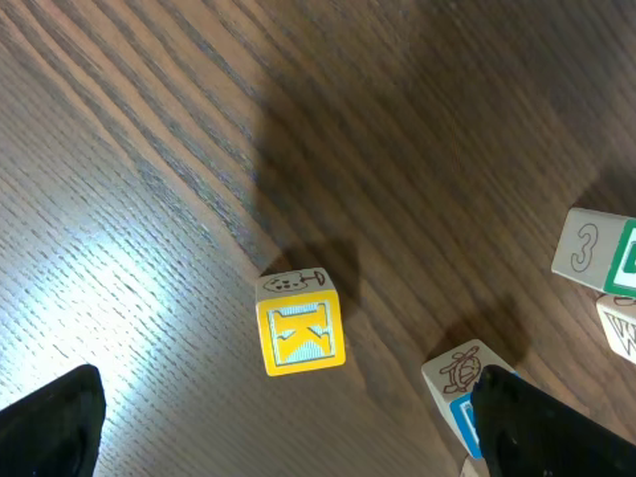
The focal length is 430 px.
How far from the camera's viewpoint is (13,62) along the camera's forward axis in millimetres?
150

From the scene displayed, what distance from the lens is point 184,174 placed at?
0.167 m

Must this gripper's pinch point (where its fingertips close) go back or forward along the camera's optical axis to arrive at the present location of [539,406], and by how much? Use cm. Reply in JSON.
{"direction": "back", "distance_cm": 1.8}

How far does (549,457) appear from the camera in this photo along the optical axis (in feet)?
0.238

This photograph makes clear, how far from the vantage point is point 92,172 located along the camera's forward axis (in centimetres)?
16.2

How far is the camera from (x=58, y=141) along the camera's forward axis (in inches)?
6.20

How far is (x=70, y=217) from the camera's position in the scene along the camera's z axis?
164 millimetres

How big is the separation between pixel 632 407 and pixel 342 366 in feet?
0.484

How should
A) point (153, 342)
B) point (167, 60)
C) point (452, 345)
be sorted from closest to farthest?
point (167, 60)
point (153, 342)
point (452, 345)

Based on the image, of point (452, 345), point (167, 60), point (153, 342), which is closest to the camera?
point (167, 60)

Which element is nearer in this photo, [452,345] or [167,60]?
[167,60]

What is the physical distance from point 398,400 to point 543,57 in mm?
159

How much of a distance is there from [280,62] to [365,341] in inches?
4.79

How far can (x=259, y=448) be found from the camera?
19.7 cm

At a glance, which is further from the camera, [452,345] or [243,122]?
[452,345]

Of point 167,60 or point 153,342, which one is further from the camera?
point 153,342

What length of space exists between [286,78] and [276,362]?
10.7cm

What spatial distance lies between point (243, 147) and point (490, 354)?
0.442ft

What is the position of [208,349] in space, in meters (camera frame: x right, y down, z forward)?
(-0.048, 0.048, 0.183)

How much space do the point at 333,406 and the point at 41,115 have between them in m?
0.172

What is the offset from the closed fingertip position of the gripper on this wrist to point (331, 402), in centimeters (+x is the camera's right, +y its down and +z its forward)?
(1.4, 4.1, 10.2)

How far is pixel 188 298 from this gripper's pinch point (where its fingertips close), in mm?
95

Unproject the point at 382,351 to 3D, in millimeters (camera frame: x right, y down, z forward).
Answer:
(28, 51, 196)

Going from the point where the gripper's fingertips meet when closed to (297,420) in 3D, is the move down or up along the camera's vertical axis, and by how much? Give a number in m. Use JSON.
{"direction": "down", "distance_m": 0.050}

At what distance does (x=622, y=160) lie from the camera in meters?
0.193

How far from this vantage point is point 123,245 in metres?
0.169

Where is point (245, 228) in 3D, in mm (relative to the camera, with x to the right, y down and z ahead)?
(-30, -4, 175)
